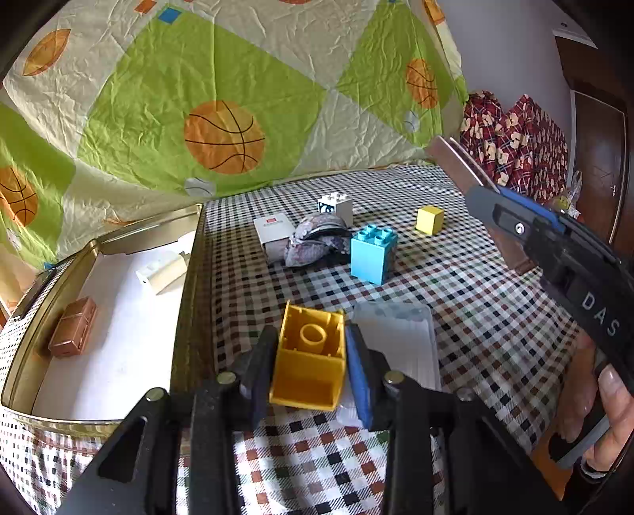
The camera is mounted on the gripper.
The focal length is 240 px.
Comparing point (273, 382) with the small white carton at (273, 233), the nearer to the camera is point (273, 382).
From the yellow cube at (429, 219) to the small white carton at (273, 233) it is 7 in.
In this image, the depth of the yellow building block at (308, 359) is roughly 4 in.
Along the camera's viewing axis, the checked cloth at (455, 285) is 8 in out.
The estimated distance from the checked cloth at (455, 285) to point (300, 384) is 7 in.
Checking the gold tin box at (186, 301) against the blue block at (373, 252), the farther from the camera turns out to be the blue block.
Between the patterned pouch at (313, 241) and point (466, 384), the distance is 7 in.
